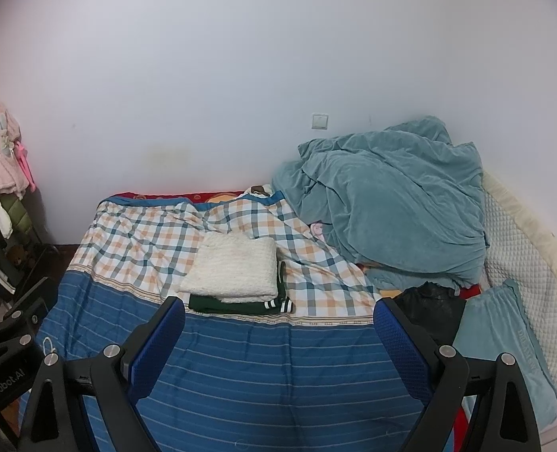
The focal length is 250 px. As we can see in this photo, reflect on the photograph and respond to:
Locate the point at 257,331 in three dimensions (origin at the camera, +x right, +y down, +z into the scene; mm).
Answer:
(-74, 365, 800)

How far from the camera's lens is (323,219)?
123.0cm

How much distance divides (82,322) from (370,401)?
1091 millimetres

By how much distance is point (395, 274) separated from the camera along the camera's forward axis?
1012 mm

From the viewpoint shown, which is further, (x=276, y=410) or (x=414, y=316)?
(x=414, y=316)

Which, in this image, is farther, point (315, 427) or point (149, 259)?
point (149, 259)

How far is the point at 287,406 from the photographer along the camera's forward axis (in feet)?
1.936

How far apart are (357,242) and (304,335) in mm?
470

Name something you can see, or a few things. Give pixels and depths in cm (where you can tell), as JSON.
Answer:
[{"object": "teal pillow", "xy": [503, 338]}, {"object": "heaped teal blanket", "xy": [395, 199], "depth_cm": 100.1}]

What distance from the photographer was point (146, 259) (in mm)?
1003

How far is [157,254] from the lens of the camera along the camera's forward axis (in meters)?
1.033

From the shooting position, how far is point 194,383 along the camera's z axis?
625mm

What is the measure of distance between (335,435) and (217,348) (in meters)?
0.475

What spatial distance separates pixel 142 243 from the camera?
1.077m

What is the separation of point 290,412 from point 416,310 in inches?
25.62

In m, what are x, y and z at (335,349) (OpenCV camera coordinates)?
(0.193, 0.420, 0.752)

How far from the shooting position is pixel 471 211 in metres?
0.900

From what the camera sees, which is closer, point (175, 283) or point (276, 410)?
point (276, 410)
